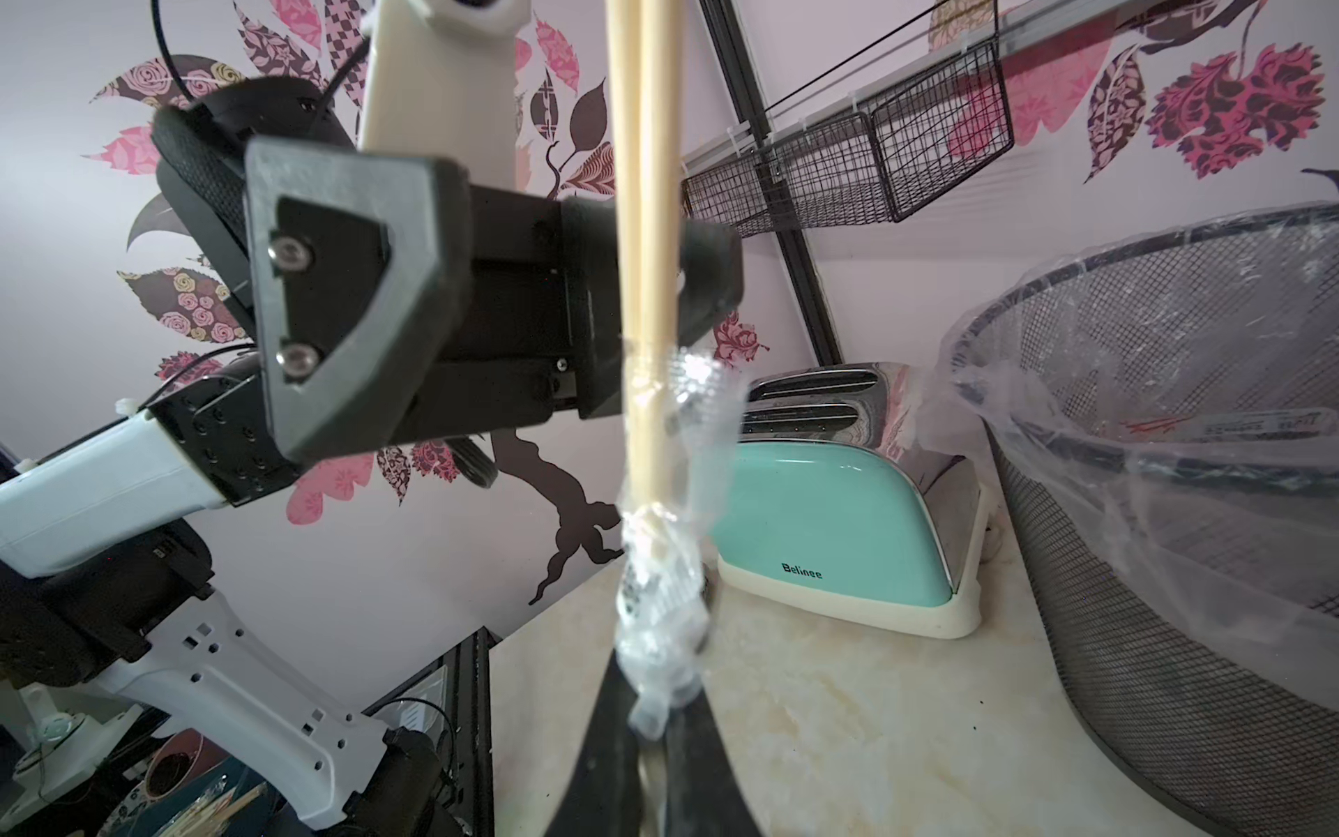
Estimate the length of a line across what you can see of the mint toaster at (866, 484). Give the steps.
Actual size: about 24.4 cm
Edge pixels: (836, 617), (894, 363)
Size in the image = sqrt((894 - 836)^2 + (617 - 363)^2) = 261 px
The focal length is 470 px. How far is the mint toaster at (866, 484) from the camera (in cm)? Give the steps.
Distance = focal length * actual size / size in the image = 470 * 24.4 / 261 = 43.9 cm
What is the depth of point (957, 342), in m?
0.301
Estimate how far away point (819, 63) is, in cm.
58.3
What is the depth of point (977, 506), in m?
0.472
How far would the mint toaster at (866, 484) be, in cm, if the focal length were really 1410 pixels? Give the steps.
Distance = focal length * actual size / size in the image = 1410 * 24.4 / 261 = 131.8 cm
